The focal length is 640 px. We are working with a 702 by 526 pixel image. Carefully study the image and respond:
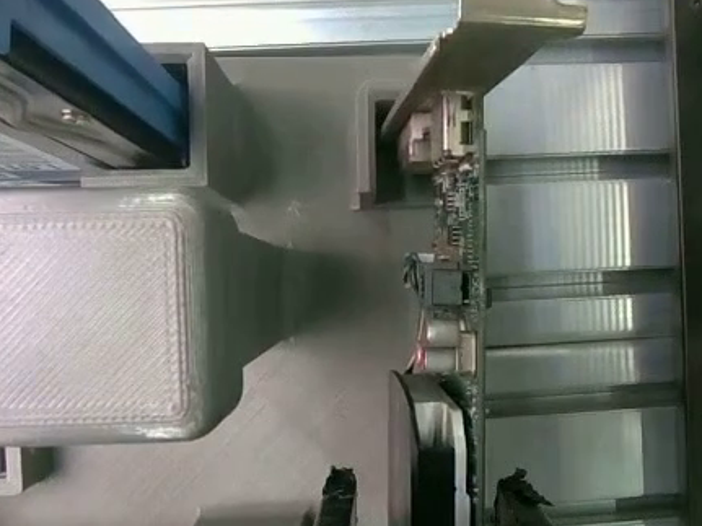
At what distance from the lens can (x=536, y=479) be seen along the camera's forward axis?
0.697ft

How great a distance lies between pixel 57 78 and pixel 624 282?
17.8 cm

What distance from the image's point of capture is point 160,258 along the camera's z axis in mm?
71

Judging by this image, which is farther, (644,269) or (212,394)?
(644,269)

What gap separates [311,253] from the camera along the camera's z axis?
213 millimetres

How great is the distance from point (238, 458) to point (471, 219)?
0.405 ft

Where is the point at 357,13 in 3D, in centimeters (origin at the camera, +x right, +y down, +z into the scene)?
(0.3, -8.3, 21.8)

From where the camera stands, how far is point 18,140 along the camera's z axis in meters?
0.145

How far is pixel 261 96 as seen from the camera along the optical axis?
0.706 feet

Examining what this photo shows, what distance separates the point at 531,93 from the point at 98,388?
0.603 feet

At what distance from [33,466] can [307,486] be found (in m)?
0.086

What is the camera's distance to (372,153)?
17.4 cm

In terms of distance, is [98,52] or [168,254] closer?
[168,254]

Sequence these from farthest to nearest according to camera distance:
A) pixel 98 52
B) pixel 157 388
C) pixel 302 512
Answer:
pixel 302 512 > pixel 98 52 > pixel 157 388

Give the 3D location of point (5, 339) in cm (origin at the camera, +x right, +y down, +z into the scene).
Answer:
(-3.7, 0.8, 7.1)

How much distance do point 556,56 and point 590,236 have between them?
0.062 meters

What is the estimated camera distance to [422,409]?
137 millimetres

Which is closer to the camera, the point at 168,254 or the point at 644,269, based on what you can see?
the point at 168,254

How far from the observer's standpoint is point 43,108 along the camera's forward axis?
122mm

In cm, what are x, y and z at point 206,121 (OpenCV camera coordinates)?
(-3.8, -3.7, 17.5)

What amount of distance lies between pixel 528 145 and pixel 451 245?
0.275 feet

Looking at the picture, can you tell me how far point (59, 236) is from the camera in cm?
7.1

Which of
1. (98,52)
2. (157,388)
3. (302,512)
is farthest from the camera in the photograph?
(302,512)
